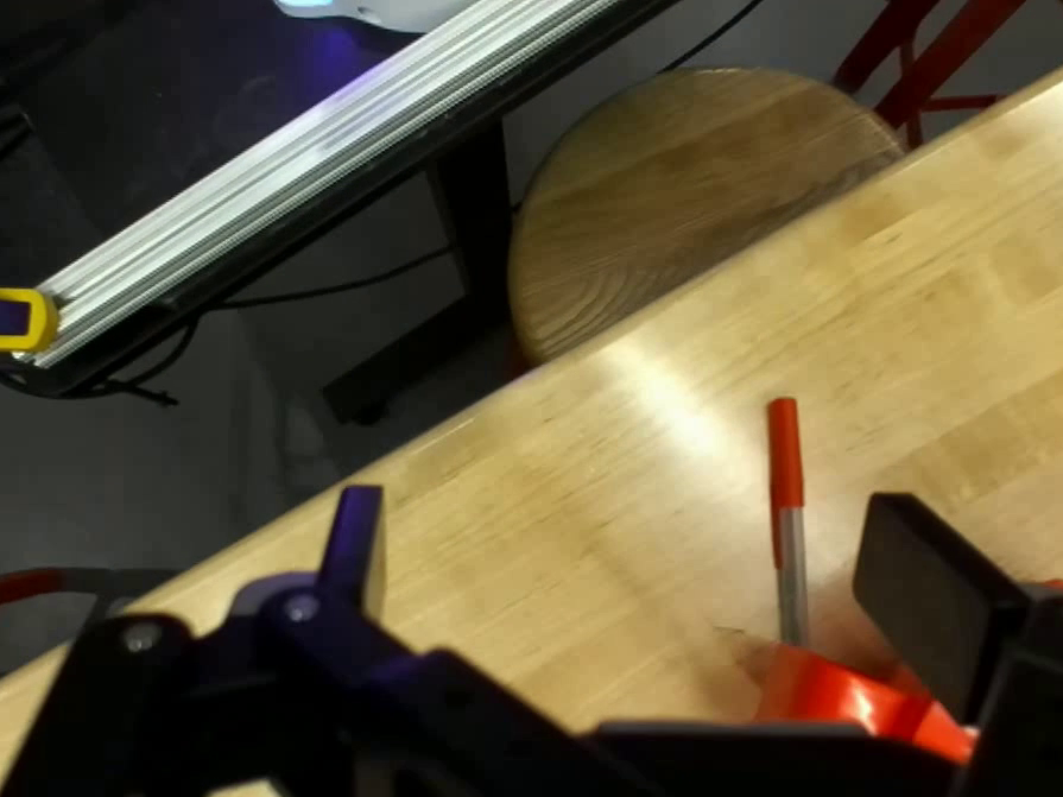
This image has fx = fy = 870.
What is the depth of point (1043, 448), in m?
0.334
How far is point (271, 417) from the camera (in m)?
1.372
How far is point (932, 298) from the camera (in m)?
0.344
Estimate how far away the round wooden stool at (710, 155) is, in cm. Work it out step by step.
Physical span ≈ 28.8 cm
Endpoints: (508, 271), (830, 87)
Span in the image = √((830 − 508)² + (271 − 87)²) = 371 px
Depth = focal length × physical span ÷ span in the image = 870 × 28.8 ÷ 371 = 67.5 cm
